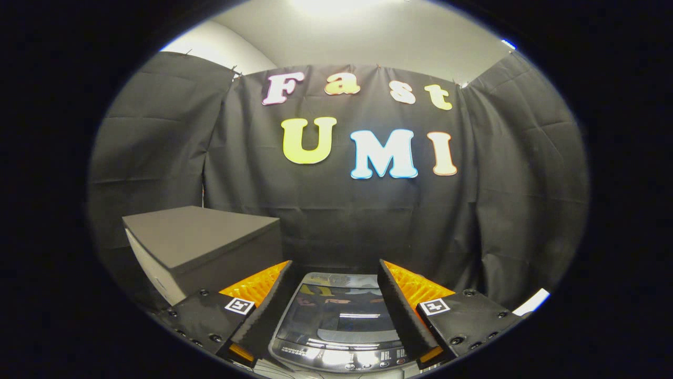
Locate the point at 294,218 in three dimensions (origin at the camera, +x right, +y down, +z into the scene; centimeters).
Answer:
(-20.8, 10.9, 74.0)

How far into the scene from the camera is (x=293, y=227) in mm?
740

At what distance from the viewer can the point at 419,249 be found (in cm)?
69.4

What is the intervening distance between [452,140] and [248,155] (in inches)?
40.03

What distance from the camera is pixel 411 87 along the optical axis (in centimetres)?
71.7

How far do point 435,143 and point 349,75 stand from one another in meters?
0.62

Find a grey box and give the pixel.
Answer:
(202, 248)

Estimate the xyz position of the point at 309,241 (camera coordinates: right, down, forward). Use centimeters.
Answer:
(-14.4, 23.1, 73.9)

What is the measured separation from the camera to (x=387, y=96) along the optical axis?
703 mm

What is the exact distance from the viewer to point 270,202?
2.403ft

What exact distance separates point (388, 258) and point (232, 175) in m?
0.84

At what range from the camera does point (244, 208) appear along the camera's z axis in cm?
71.7

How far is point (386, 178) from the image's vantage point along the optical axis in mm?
710

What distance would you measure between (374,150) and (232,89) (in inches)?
36.82

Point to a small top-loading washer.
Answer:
[339, 329]

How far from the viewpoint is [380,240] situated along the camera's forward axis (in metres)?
0.71
